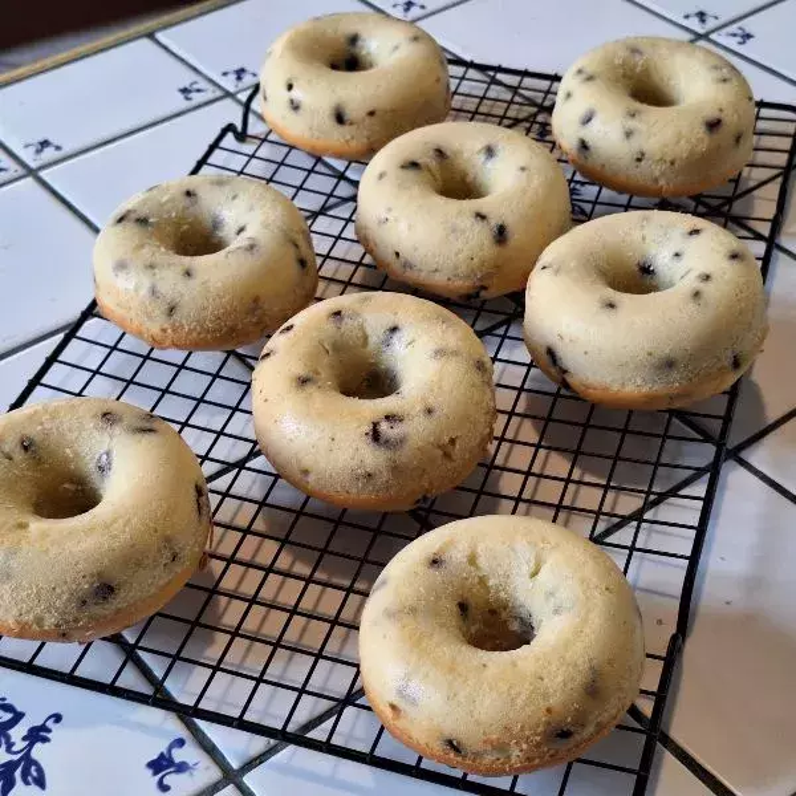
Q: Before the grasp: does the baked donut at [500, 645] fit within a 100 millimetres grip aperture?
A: yes
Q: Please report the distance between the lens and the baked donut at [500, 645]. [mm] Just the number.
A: 534
